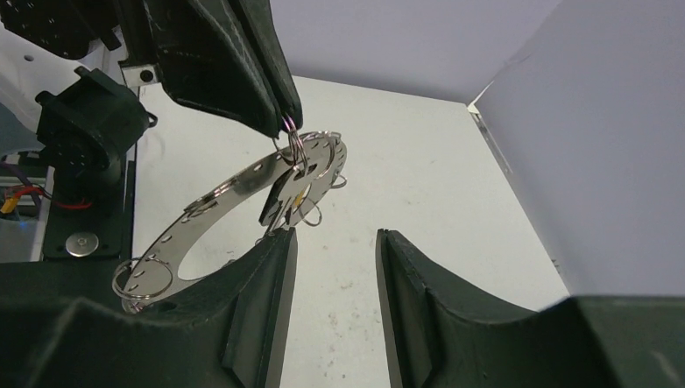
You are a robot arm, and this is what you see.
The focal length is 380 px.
pixel <251, 92> depth (from camera) (cm) = 14
pixel <314, 178> z-depth (cm) = 16
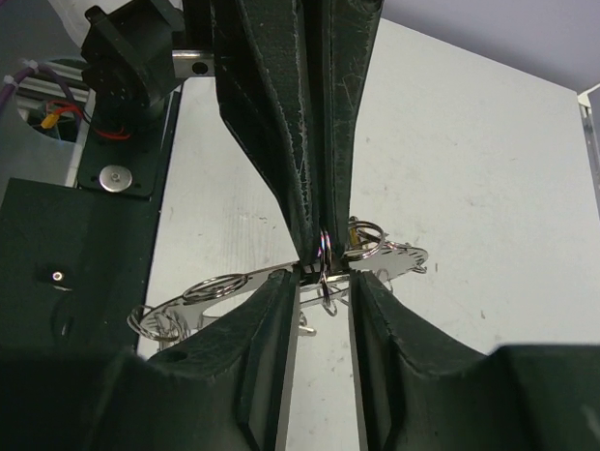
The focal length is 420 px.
pixel <364, 49> depth (from camera) (cm) = 12
pixel <576, 278> z-depth (cm) = 63
